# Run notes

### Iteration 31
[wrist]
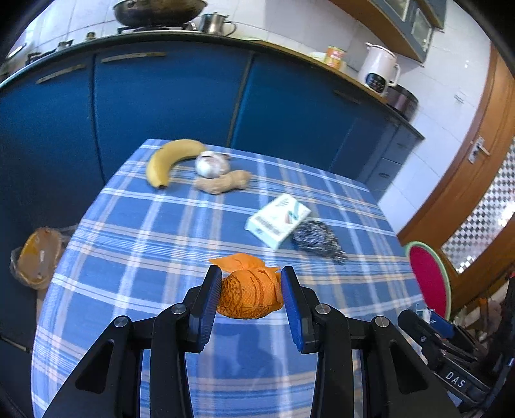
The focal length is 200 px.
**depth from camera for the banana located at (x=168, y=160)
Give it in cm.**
29


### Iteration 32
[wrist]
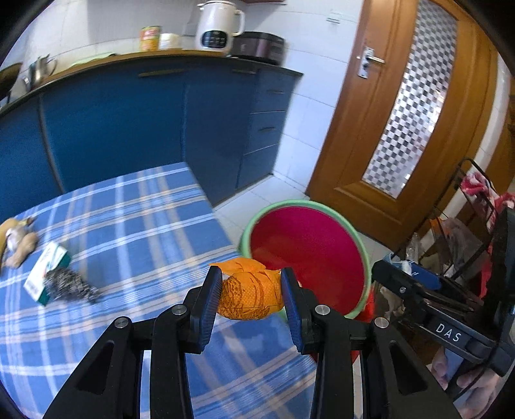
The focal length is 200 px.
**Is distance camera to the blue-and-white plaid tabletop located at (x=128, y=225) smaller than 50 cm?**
yep

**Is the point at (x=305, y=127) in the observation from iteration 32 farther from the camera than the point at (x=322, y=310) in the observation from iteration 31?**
yep


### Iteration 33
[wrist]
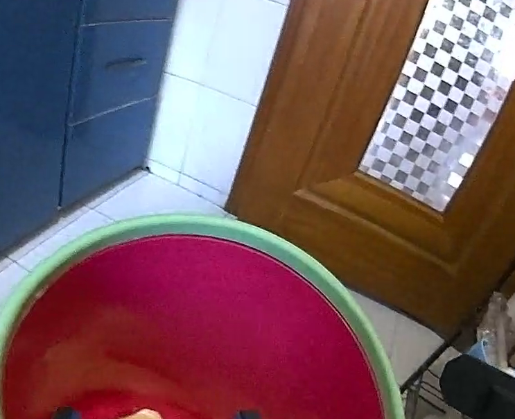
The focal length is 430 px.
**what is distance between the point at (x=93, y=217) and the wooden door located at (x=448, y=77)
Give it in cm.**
97

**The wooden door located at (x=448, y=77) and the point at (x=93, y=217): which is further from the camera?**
point at (x=93, y=217)

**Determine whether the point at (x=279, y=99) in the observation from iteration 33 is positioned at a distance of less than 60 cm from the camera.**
nope

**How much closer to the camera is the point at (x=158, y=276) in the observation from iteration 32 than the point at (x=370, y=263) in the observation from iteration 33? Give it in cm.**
92

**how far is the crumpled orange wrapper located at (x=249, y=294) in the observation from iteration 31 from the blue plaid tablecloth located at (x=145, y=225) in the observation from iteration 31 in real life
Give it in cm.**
17

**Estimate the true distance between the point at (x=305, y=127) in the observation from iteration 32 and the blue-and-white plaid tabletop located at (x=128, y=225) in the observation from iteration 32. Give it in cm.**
118

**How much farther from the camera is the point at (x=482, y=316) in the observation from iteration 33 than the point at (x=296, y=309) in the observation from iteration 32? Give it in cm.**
67

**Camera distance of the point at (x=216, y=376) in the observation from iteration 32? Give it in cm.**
15

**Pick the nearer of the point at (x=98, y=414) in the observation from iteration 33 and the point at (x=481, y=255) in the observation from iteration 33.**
point at (x=98, y=414) in the observation from iteration 33

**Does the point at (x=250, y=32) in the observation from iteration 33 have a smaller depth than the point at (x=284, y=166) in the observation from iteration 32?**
yep

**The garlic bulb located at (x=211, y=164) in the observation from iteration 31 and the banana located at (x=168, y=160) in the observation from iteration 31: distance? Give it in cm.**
7

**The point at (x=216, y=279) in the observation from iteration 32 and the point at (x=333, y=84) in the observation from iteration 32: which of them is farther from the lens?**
point at (x=333, y=84) in the observation from iteration 32

